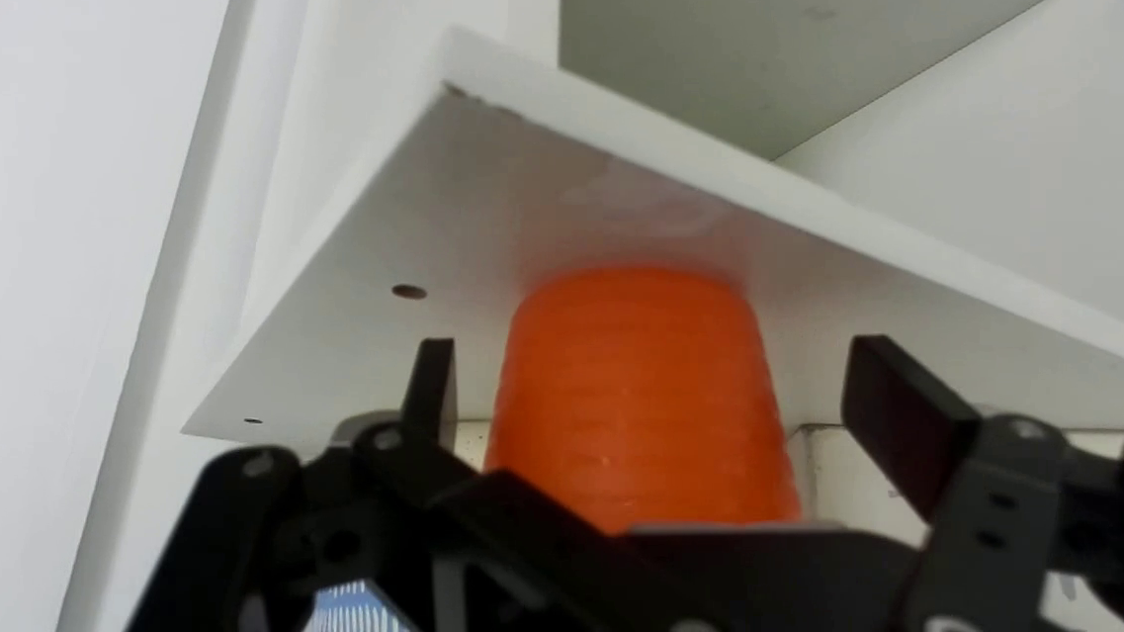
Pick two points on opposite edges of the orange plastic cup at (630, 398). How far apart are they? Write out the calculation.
Actual size: about 6.0 cm
Opposite edges: (494, 408), (772, 388)
Apparent size = sqrt((772 - 494)^2 + (408 - 388)^2) = 279 px
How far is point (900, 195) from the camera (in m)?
0.47
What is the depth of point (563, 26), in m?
0.45
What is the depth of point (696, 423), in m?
0.14
